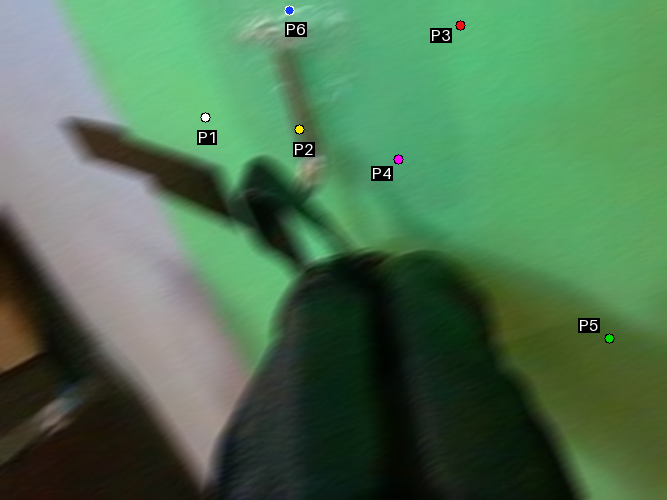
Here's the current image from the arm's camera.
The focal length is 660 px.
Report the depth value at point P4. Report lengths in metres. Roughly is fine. 0.10 metres.
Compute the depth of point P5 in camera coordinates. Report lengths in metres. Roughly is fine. 0.09 metres.
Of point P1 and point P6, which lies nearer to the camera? Point P6.
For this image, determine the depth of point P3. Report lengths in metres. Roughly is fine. 0.08 metres.
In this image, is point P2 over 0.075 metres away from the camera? Yep.
